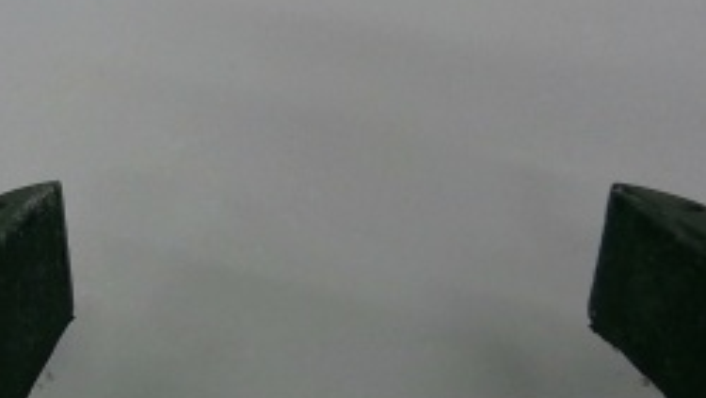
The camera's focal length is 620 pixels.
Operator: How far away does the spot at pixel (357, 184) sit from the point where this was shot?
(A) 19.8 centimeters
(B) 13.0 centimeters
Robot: (B) 13.0 centimeters
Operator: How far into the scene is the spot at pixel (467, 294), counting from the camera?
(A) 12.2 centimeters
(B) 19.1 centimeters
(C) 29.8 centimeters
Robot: (A) 12.2 centimeters
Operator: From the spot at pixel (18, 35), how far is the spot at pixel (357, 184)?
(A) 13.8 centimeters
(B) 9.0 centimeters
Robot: (B) 9.0 centimeters
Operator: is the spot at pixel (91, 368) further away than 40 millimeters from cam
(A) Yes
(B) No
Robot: (A) Yes
